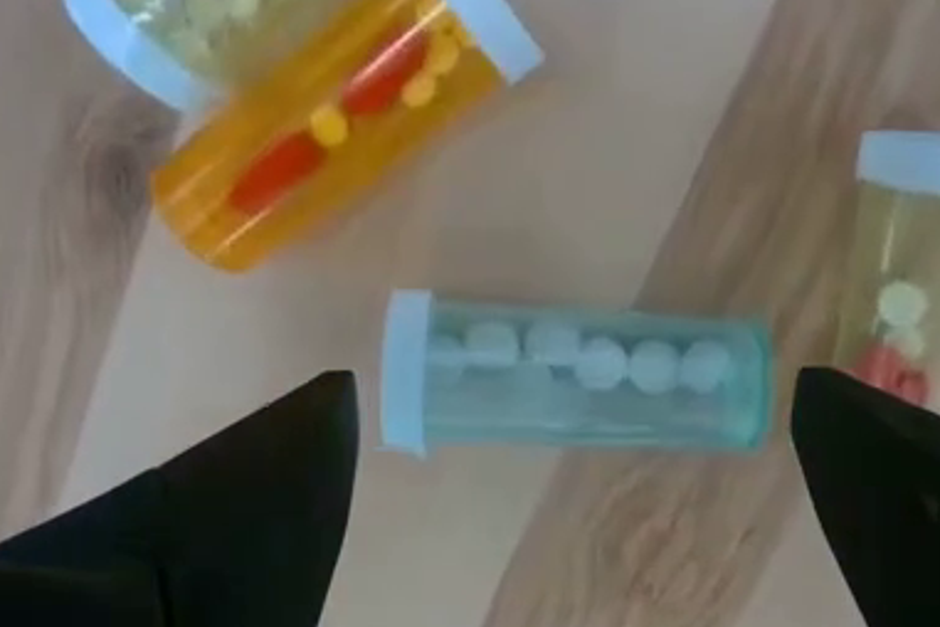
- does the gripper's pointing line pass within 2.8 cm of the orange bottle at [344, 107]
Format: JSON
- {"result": false}
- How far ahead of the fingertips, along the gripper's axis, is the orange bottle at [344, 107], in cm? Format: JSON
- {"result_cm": 3.2}
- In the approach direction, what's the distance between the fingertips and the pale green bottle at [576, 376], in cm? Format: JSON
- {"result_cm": 2.3}
